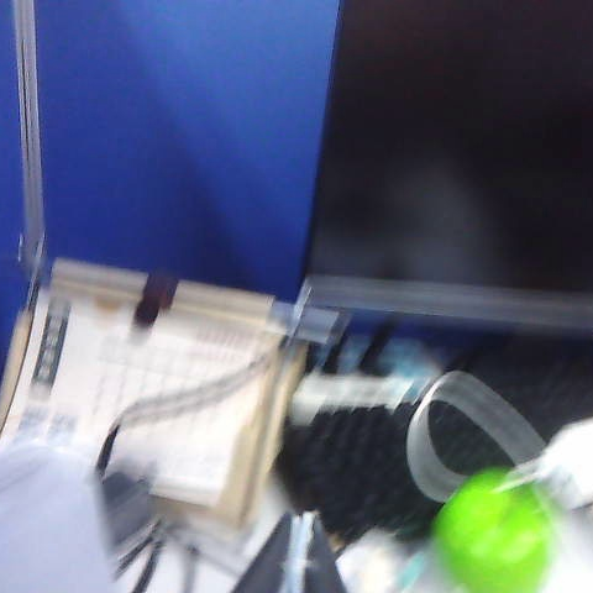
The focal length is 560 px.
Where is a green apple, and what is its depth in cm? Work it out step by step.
Location: (493, 535)
Edge pixels: (434, 530), (554, 530)
Size in pixels = 554 - 434 = 120 px
Physical size ≈ 8.0 cm
Depth = focal length * physical size / size in pixels = 560 * 8.0 / 120 = 37.3 cm
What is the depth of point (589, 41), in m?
0.415
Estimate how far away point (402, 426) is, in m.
0.487
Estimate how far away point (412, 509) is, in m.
0.413
